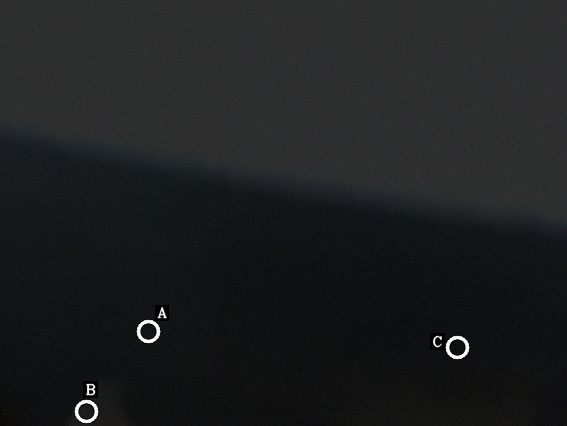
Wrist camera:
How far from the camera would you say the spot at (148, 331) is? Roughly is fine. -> 6 centimeters.
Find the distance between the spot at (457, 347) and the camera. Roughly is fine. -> 6 centimeters.
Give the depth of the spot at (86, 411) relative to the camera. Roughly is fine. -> 7 centimeters.
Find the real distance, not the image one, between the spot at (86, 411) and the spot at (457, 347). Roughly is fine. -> 3 centimeters.
